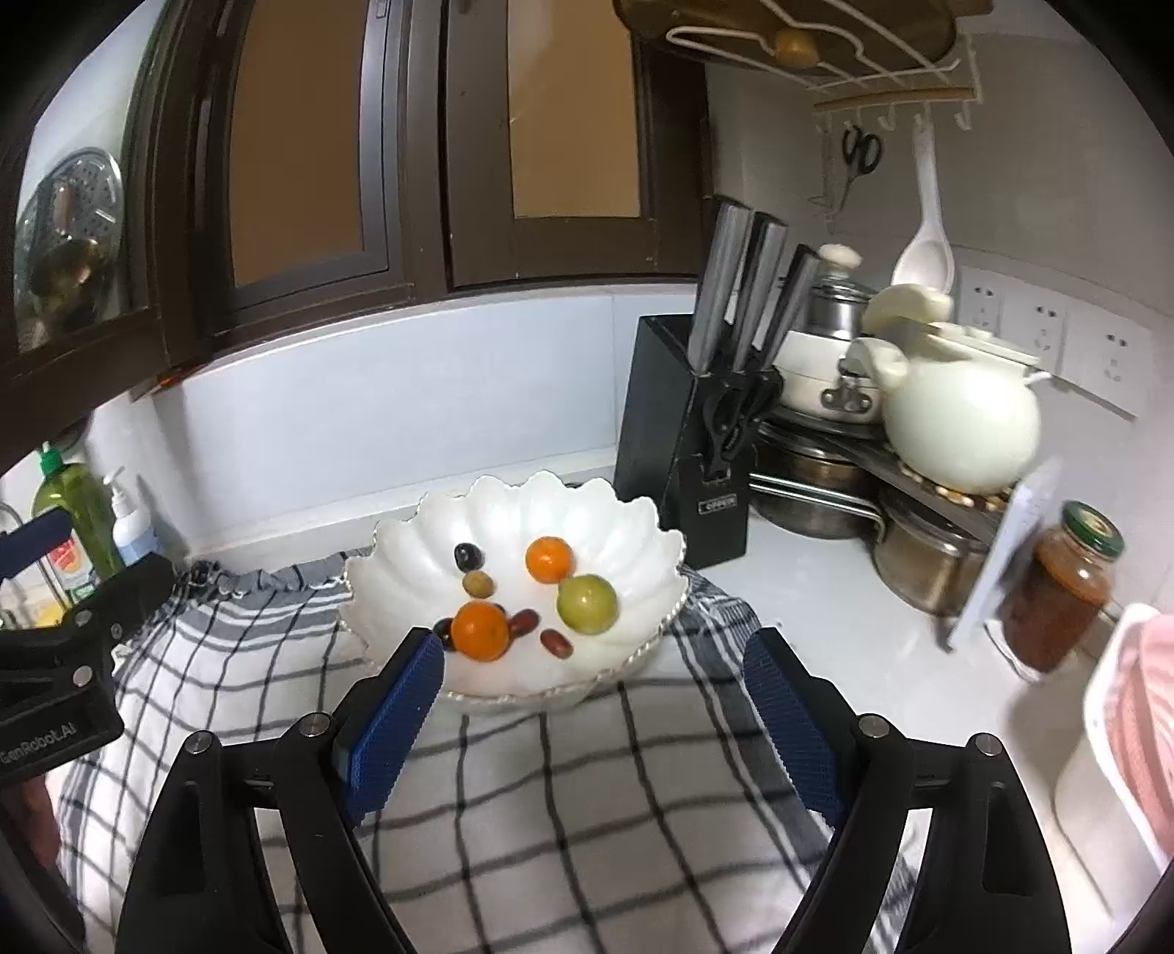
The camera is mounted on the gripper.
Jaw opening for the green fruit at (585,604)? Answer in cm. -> 5 centimeters
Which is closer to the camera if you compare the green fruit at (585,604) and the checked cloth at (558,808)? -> the checked cloth
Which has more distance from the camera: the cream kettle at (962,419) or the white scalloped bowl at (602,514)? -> the white scalloped bowl
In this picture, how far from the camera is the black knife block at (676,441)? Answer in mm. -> 372 millimeters
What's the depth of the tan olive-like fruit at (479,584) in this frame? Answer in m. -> 0.39 meters
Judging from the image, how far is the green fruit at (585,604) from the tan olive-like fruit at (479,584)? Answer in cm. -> 11 centimeters
